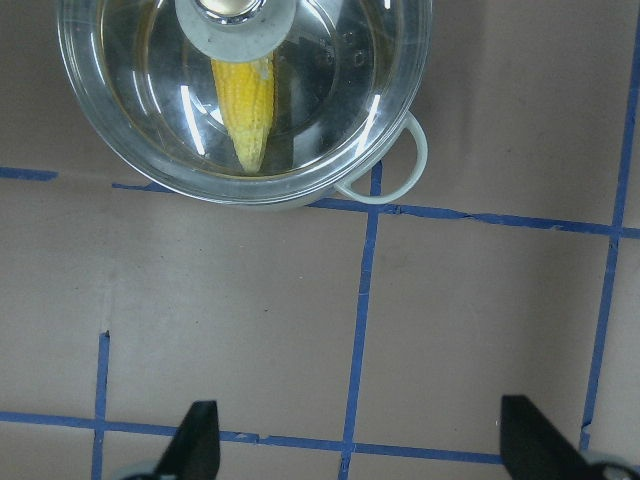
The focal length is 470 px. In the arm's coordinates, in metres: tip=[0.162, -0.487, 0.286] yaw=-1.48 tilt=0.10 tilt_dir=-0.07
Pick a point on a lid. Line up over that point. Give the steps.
Lid: pixel (307, 110)
Spot straight below the gripper: (330, 296)
Error right in the picture: about -0.019 m
Error up in the picture: about 0.168 m
Picture right, in the arm's axes = (cos(yaw), sin(yaw)) = (cos(-1.48), sin(-1.48)) = (0.091, -0.996)
Picture up, in the arm's axes = (-sin(yaw), cos(yaw)) = (0.996, 0.091)
Move = error right * picture right + error up * picture up = -0.019 * (0.091, -0.996) + 0.168 * (0.996, 0.091) = (0.166, 0.034) m
New position = tip + move = (0.162, -0.487) + (0.166, 0.034) = (0.328, -0.453) m
Distance to move = sqrt(0.166^2 + 0.034^2) = 0.169 m
Lined up before the move (within 0.02 m)? 0.169 >= 0.02, so no
